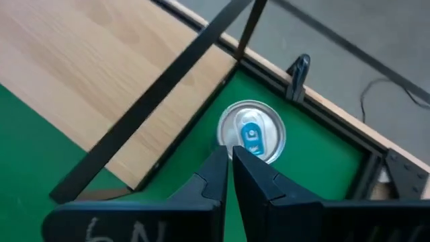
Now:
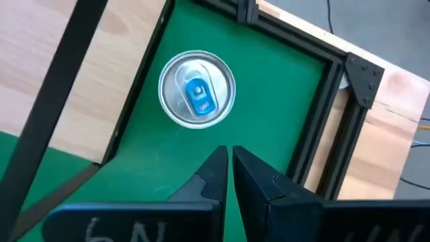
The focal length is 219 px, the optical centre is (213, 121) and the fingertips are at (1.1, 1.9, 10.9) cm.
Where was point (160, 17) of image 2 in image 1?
[223, 80]
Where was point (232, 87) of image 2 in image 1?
[281, 139]
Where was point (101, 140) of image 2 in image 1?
[142, 169]
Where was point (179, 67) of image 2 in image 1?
[240, 110]
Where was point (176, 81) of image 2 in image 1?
[235, 121]
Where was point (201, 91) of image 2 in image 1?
[254, 135]
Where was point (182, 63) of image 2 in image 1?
[242, 109]
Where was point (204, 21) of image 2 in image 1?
[256, 92]
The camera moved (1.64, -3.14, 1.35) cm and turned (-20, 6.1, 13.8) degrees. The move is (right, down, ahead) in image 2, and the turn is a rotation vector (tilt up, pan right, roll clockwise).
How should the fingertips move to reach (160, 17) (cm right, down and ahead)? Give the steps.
In image 1: (223, 80)
Lens distortion: small, but the point shifts too little to triangulate reliably
Depth by eye: about 22.5 cm
Right of the camera: about -5.6 cm
Down from the camera: about -10.8 cm
From the fingertips = (right, down, depth) - fingertips = (-5.6, -10.8, 22.5) - (1.1, 1.9, 10.9) = (-6.7, -12.7, 11.6) cm
Between the fingers? no
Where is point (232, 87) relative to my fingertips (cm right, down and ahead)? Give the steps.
In image 1: (281, 139)
Lens distortion: small
Without the rotation = (281, 139) rotated by (20, -6.1, -13.8) degrees = (252, 48)
Disparity in y = 48 - 87 = -39 px
Pixels from centre = 48 - 121 = -73 px
Depth = (focal length * move down - pixels from centre * move ahead) / disparity = (219 * (-3.14) - (-73) * 1.35) / (-39) = (-687.66 - (-98.55)) / (-39) = -589.11 / (-39) = 15.1 cm
Right of the camera = (x - centre x) * depth / focal length = (232 - 213) * 15.1 / 219 = 1.3 cm
Down from the camera = (y - centre y) * depth / focal length = (87 - 121) * 15.1 / 219 = -2.3 cm
From the fingertips = (right, down, depth) - fingertips = (1.3, -2.3, 15.1) - (1.1, 1.9, 10.9) = (0.2, -4.2, 4.2) cm
Between the fingers? no
